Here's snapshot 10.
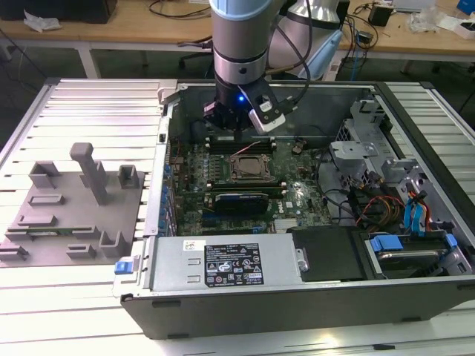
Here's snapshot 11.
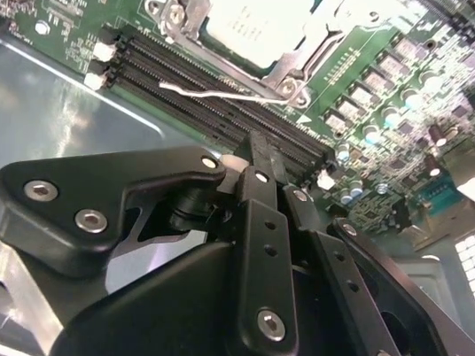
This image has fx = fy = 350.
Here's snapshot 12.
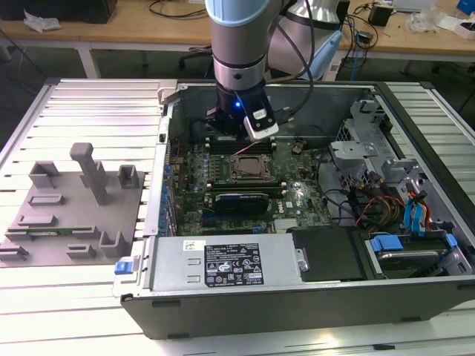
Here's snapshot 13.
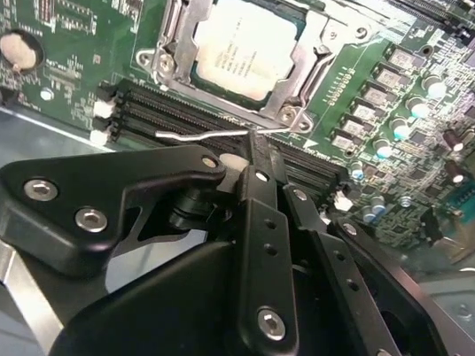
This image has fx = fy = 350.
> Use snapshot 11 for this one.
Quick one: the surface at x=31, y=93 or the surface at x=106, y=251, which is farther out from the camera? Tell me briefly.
It would be the surface at x=31, y=93.
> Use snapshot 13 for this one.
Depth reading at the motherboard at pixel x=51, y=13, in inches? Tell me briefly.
That's 7.0 in.
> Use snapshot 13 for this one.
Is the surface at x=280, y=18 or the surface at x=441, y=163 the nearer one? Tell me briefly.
The surface at x=280, y=18, by the look of it.
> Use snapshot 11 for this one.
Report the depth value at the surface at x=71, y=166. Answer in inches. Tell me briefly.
I'd estimate 3.2 in.
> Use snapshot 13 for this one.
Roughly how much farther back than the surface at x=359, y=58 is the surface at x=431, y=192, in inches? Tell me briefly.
Approximately 1.8 in.
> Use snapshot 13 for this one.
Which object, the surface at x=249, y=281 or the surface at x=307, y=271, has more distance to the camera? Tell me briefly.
It's the surface at x=307, y=271.
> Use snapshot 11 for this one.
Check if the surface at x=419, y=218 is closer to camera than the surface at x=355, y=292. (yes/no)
No
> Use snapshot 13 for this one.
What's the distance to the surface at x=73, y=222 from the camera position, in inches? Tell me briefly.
I'd estimate 2.6 in.
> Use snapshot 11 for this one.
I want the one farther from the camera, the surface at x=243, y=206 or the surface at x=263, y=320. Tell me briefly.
The surface at x=243, y=206 is further.
